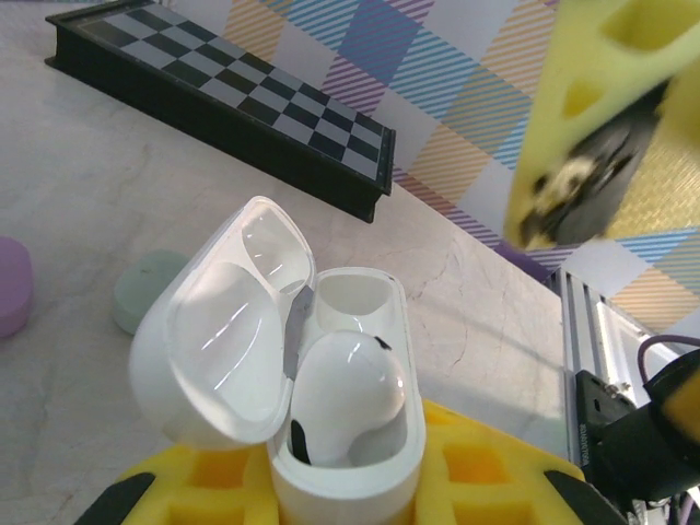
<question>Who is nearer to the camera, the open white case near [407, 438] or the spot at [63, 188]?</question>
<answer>the open white case near [407, 438]</answer>
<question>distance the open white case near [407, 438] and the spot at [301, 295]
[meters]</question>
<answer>approx. 0.035 metres</answer>
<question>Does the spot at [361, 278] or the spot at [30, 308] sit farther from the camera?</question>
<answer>the spot at [30, 308]</answer>
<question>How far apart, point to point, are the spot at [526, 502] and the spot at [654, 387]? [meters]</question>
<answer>approx. 0.341 metres</answer>
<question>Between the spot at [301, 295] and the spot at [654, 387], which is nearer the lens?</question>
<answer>the spot at [301, 295]</answer>
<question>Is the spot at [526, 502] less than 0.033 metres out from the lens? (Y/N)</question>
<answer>N</answer>
